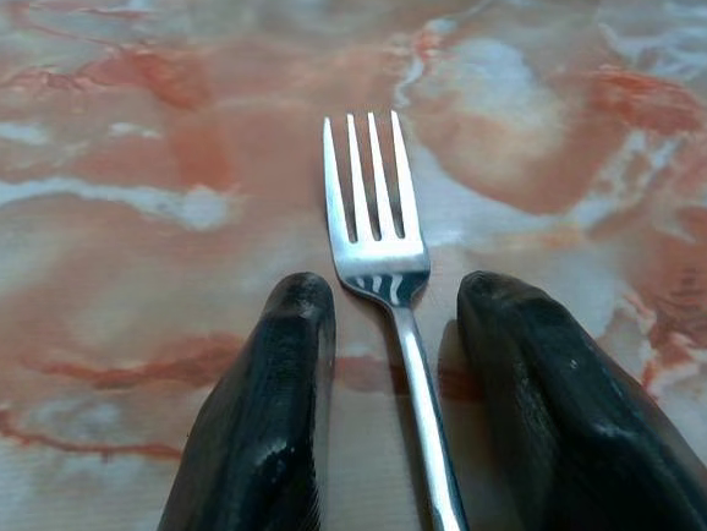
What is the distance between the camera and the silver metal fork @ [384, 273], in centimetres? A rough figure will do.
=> 12 cm
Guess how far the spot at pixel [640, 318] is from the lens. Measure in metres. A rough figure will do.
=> 0.11 m
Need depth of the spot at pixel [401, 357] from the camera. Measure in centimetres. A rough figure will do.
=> 10 cm
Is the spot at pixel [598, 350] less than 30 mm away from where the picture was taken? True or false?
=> false
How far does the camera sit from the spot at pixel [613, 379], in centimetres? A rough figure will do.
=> 6 cm
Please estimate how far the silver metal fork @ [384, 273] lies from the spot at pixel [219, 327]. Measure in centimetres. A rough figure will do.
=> 4 cm
